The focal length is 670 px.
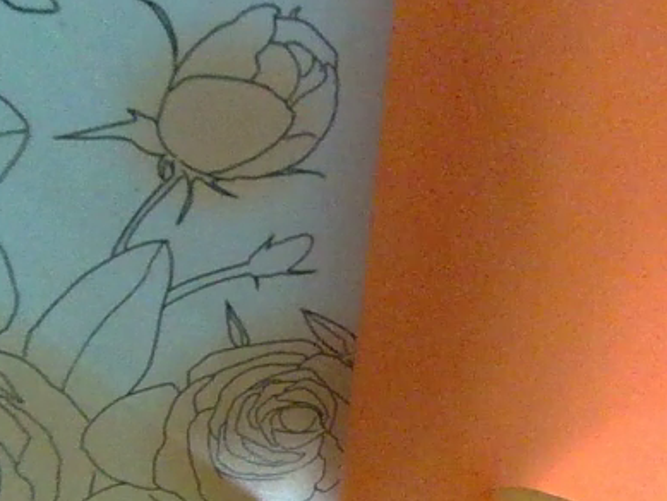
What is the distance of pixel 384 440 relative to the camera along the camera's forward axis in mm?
88

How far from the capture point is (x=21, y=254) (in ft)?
0.22

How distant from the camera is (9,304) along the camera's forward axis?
6.8cm

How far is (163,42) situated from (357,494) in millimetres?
62

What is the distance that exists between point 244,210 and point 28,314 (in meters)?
0.02

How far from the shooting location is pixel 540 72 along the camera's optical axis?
0.08 meters

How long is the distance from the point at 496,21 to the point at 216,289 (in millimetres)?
42

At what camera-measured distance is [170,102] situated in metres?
0.07

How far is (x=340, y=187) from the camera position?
0.07 m

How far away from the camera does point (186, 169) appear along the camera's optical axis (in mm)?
68

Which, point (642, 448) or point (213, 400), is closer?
point (213, 400)

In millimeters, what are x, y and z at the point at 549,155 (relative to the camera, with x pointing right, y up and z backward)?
(26, 11, -80)

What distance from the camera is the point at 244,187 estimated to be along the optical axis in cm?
7.1

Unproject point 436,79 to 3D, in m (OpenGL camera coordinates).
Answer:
(0.011, 0.018, -0.073)

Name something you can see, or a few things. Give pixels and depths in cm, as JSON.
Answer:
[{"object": "paper", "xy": [607, 208], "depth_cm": 8.6}]

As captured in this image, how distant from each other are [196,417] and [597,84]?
0.06 m

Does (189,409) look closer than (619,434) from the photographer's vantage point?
Yes
